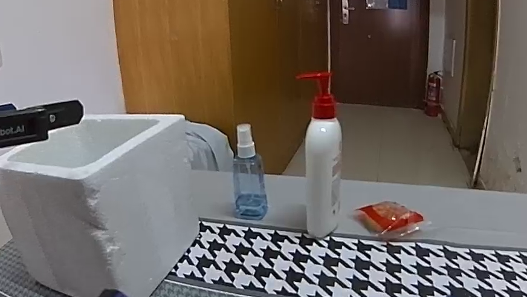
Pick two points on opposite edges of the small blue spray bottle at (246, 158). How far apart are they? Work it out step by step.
True size ≈ 13.4 cm
Opposite edges: (244, 123), (252, 220)
Size in pixels = √((252 − 244)² + (220 − 123)²) = 97 px
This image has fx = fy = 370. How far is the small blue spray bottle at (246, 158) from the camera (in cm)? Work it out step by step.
Depth = focal length × true size / size in pixels = 370 × 13.4 / 97 = 51.1 cm
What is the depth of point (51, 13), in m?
1.108
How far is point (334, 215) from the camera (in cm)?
45.9
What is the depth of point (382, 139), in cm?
290.4
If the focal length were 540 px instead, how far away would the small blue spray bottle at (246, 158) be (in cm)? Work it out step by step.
Depth = focal length × true size / size in pixels = 540 × 13.4 / 97 = 74.6 cm
